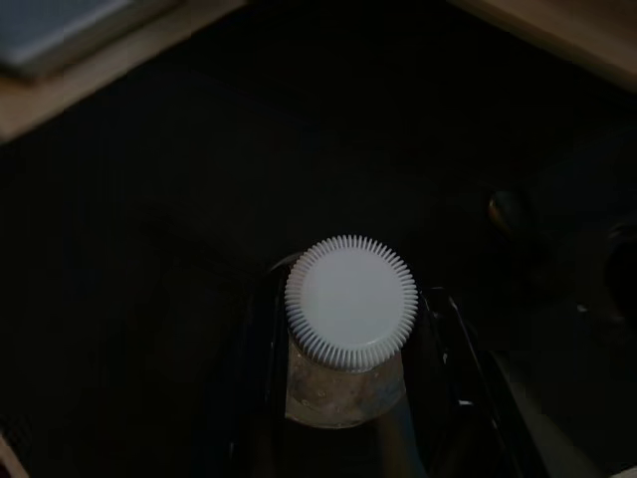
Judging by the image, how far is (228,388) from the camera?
6.7 cm

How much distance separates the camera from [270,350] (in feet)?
0.247

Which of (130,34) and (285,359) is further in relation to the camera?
(130,34)

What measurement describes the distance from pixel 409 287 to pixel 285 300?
0.026 m

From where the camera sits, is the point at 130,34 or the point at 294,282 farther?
the point at 130,34

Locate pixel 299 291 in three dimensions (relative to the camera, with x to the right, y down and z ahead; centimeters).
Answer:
(-0.5, 1.1, 8.1)

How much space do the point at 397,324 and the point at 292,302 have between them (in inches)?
0.83

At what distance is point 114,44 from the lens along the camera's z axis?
0.502 m

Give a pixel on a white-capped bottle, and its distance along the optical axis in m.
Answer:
(349, 329), 0.078 m

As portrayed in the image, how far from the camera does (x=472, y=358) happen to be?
0.074m

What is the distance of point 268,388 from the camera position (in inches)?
2.69

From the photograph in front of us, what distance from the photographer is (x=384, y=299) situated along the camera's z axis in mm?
81

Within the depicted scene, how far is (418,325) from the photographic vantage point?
8.4cm

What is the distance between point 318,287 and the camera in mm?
81

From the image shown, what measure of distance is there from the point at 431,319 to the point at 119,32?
0.566 meters

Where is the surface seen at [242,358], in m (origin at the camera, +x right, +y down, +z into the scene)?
(-0.014, 0.022, 0.072)
